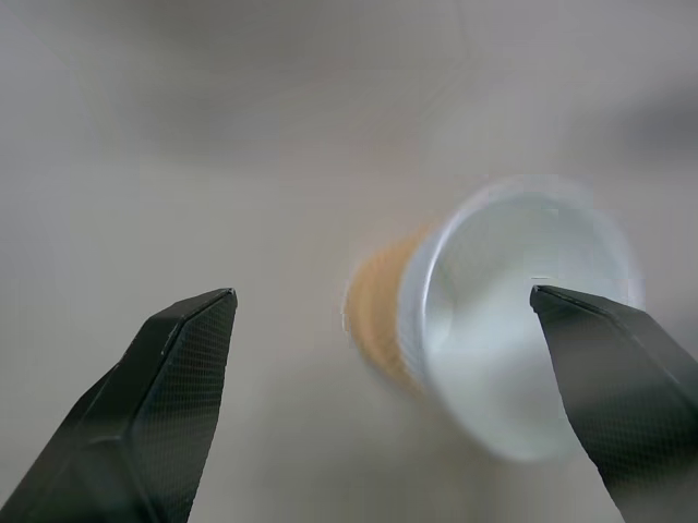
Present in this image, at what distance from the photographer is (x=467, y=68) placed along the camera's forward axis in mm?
229

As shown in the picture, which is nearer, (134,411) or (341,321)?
(134,411)

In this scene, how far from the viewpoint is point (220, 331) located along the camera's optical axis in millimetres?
93

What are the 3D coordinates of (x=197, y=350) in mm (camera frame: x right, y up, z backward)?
(-26, -16, -78)

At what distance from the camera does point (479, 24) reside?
23.5 centimetres

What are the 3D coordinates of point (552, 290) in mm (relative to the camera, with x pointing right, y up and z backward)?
(46, -6, -95)

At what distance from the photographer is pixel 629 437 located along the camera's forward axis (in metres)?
0.069

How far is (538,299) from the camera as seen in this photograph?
0.100 metres

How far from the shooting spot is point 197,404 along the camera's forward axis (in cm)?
7.8

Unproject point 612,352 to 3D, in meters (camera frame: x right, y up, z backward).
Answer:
(0.046, -0.015, -0.073)

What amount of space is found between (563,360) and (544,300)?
1.5cm

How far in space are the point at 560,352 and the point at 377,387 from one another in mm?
111

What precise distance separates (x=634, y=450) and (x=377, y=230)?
14.0 cm

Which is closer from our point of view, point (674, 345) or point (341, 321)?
point (674, 345)

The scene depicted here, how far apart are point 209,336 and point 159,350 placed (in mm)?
18

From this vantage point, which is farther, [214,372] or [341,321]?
[341,321]

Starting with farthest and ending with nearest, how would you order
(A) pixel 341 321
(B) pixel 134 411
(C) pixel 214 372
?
1. (A) pixel 341 321
2. (C) pixel 214 372
3. (B) pixel 134 411

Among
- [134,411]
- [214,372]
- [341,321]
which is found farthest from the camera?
[341,321]

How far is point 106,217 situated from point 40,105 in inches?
1.80

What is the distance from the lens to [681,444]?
2.37 inches

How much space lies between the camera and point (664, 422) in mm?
63

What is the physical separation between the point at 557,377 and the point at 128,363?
82 mm

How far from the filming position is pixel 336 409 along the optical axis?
0.180 meters
